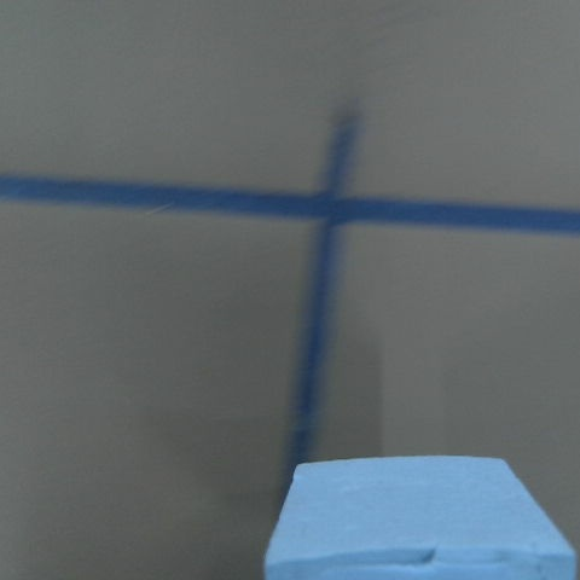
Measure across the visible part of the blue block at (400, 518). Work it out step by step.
Actual size ~ 6.1 cm
Endpoints: (279, 518), (547, 518)
Size in pixels = 547 - 279 = 268 px
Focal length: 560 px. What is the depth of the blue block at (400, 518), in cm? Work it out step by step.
Depth = focal length * actual size / size in pixels = 560 * 6.1 / 268 = 12.7 cm
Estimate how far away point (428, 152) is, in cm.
21.4
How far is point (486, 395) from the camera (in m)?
0.211
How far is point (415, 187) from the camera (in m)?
0.214
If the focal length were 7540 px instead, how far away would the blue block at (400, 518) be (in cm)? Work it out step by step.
Depth = focal length * actual size / size in pixels = 7540 * 6.1 / 268 = 171.6 cm
